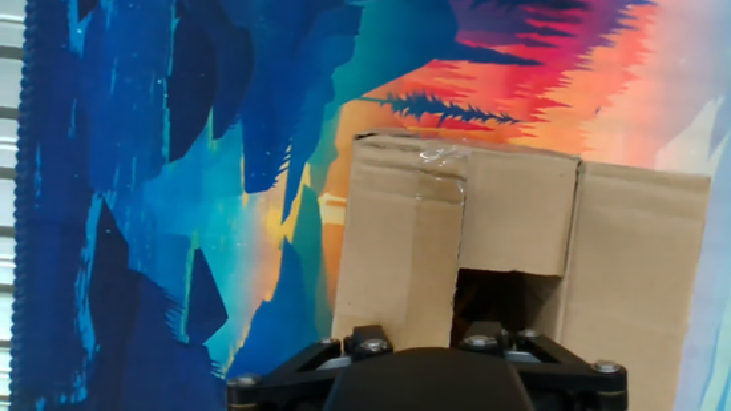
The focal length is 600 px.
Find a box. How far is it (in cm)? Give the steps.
Position in the image: (560, 237)
Endpoints: (344, 239), (689, 296)
Apparent size = sqrt((689 - 344)**2 + (296 - 239)**2) = 350 px
Physical size ~ 15.7 cm
Depth = focal length * physical size / apparent size = 600 * 15.7 / 350 = 26.9 cm
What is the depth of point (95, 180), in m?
0.405
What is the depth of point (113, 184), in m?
0.406
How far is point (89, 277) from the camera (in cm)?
41.2
